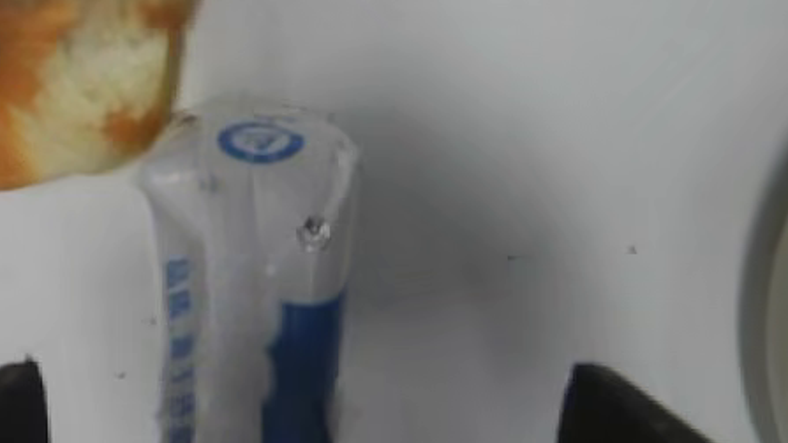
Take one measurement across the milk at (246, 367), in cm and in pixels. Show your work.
Real size ≈ 2.8 cm
Edge pixels: (163, 367), (339, 367)
Size in the image = 339 − 163 = 176 px
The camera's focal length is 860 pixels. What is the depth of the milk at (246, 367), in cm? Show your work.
Distance = focal length × real size ÷ size in the image = 860 × 2.8 ÷ 176 = 13.7 cm
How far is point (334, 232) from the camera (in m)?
0.129
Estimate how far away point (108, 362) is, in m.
0.240
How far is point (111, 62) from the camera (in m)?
0.197
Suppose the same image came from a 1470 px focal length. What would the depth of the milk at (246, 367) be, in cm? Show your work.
Distance = focal length × real size ÷ size in the image = 1470 × 2.8 ÷ 176 = 23.4 cm
